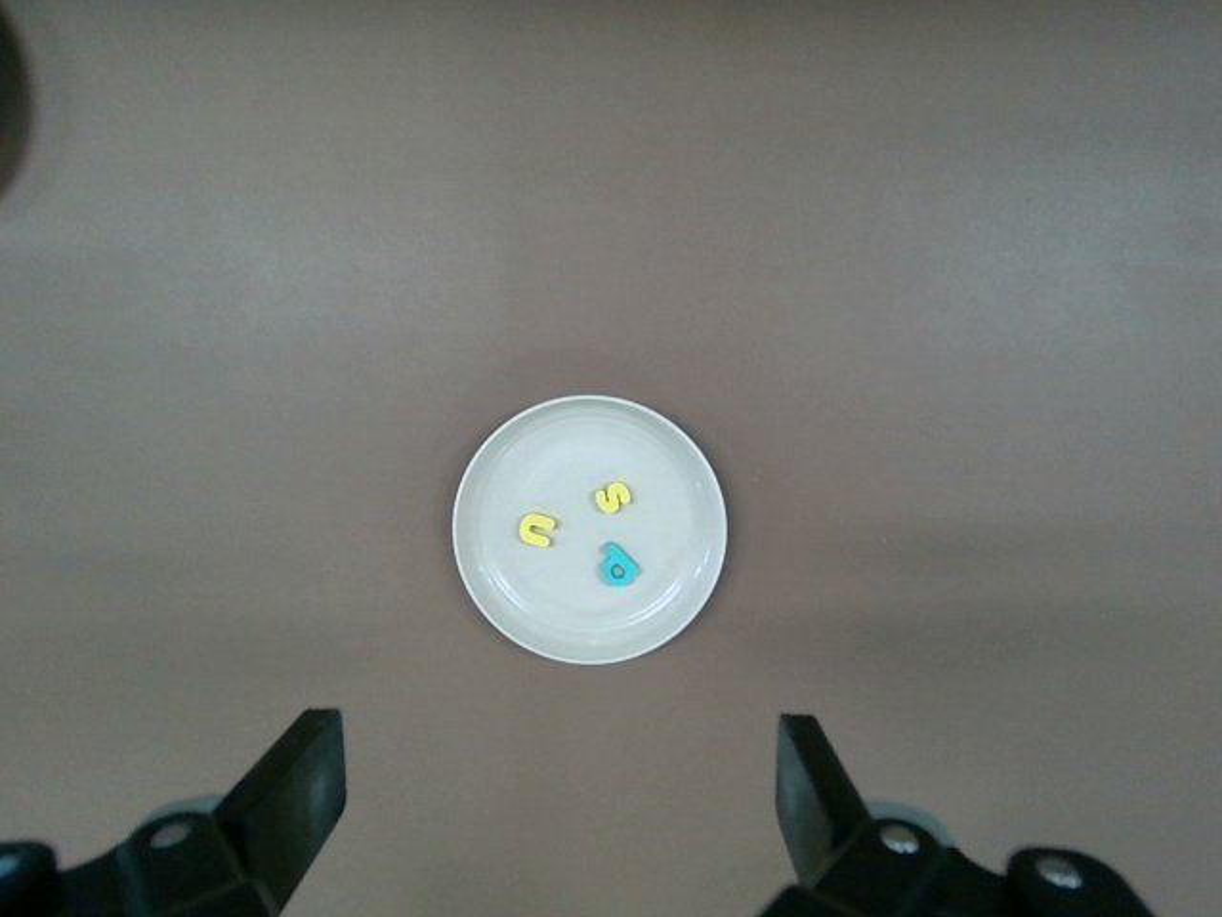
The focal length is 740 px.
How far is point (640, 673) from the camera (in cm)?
57.0
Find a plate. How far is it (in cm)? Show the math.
Position in the image: (587, 505)
Endpoints: (453, 530), (726, 530)
Span in pixels = 726 - 453 = 273 px
Actual span ≈ 19.9 cm
Distance from the camera = focal length × actual span / span in pixels = 740 × 19.9 / 273 = 53.9 cm
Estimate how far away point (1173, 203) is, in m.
0.520
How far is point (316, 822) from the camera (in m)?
0.136
